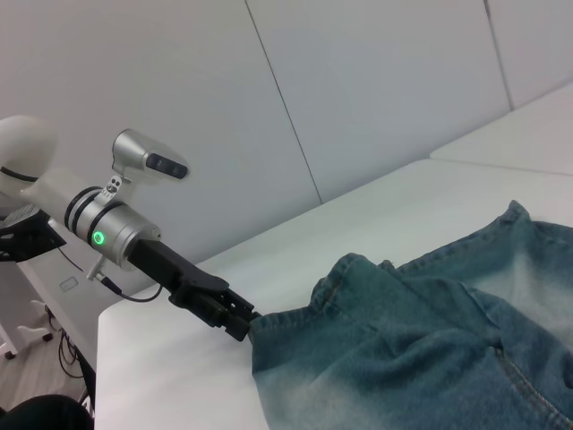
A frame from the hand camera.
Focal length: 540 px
Weighing the spot at (5, 349) against the shorts @ (430, 350) for camera distance, the nearer is the shorts @ (430, 350).
From the lens, the spot at (556, 101) is about 0.964 meters away.
The camera is separated from the spot at (343, 101) by 0.899 meters.
The shorts @ (430, 350) and the spot at (5, 349) are 3.217 meters apart.
Measured point to point, the spot at (343, 101) and the spot at (323, 188) are 0.150 meters apart.
Of the spot at (495, 331) and the spot at (43, 288), the one in front from the camera's view is the spot at (495, 331).
The spot at (323, 188) sits 0.936 meters from the camera.
The spot at (495, 331) and the spot at (43, 288) sit about 1.621 meters from each other.
